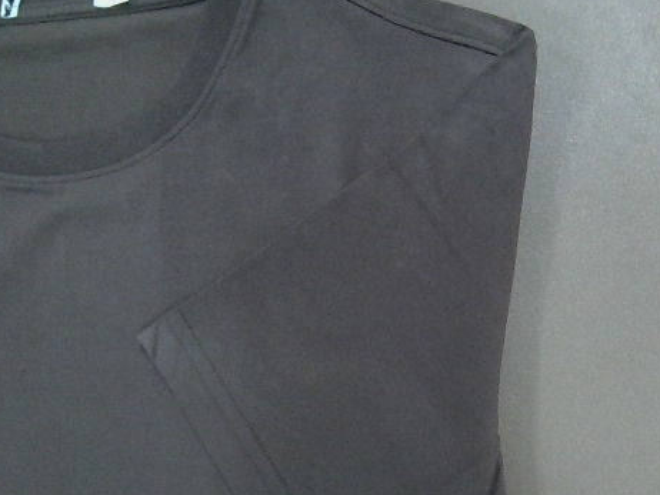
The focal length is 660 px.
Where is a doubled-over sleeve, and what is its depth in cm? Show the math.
Pixel: (329, 368)
Endpoints: (153, 364), (501, 348)
Size in pixels = √((501 - 153)² + (364 - 348)²) = 348 px
Actual size ≈ 15.5 cm
Distance from the camera = focal length × actual size / size in pixels = 660 × 15.5 / 348 = 29.4 cm
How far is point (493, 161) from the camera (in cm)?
27.7
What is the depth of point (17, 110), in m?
0.317
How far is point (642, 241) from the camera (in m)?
0.269
